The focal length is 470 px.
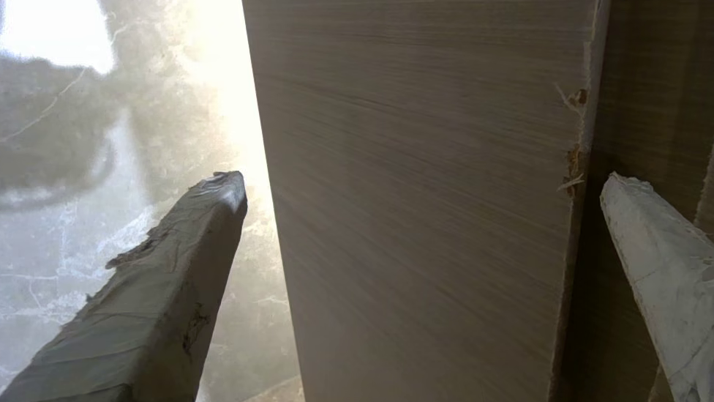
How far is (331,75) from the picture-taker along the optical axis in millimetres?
240

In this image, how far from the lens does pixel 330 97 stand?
0.246 meters

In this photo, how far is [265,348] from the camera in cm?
63.7

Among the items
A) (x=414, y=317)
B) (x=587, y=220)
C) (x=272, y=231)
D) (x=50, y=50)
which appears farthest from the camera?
(x=272, y=231)

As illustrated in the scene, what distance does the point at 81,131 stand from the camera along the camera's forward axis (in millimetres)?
454

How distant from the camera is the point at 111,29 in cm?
44.3

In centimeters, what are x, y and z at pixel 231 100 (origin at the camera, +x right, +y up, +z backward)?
(-13.3, 10.7, -51.9)

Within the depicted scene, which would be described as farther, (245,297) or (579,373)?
(245,297)

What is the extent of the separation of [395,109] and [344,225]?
8.6cm

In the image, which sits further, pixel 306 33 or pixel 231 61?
pixel 231 61

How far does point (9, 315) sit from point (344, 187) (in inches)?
15.95

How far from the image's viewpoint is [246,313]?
23.83 inches

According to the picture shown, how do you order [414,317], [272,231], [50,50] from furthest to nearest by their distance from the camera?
1. [272,231]
2. [50,50]
3. [414,317]

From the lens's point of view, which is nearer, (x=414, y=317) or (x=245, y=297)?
(x=414, y=317)

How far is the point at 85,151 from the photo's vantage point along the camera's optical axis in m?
0.460

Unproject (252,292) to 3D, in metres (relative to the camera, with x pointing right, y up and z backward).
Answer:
(-0.131, -0.117, -0.601)

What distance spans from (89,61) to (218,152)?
144 mm

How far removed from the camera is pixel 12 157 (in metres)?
0.432

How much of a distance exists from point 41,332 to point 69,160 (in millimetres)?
179

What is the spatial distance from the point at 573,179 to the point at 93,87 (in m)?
0.448

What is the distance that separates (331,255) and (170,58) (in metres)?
0.304

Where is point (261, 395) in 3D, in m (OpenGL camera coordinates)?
(-0.132, -0.272, -0.653)

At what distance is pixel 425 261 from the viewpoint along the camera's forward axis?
212mm
